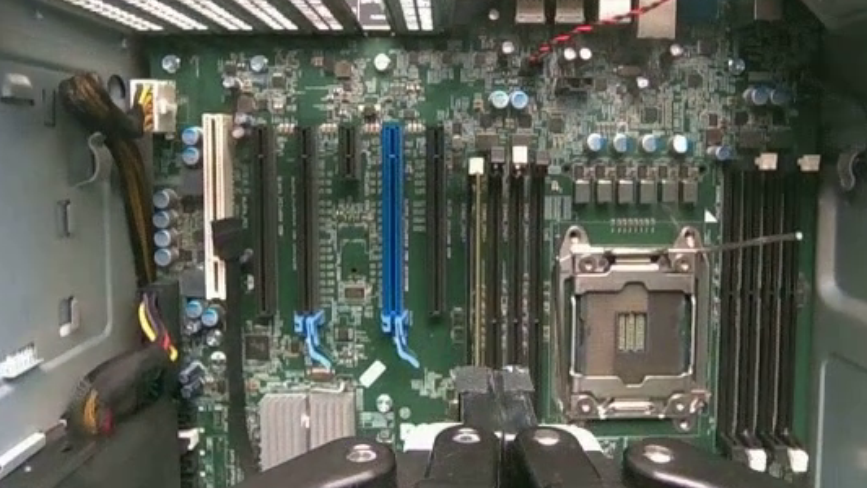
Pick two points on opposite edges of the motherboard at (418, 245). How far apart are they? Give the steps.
Physical span ≈ 31.7 cm
Endpoints: (160, 265), (810, 215)
Apparent span = √((810 − 160)² + (265 − 215)²) = 652 px
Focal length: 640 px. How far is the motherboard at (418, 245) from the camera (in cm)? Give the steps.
Depth = focal length × physical span / apparent span = 640 × 31.7 / 652 = 31.1 cm
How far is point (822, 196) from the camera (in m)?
0.314
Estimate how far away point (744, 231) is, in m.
0.312
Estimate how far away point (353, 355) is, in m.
0.314
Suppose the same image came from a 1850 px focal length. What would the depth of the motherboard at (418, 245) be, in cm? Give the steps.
Depth = focal length × physical span / apparent span = 1850 × 31.7 / 652 = 89.9 cm
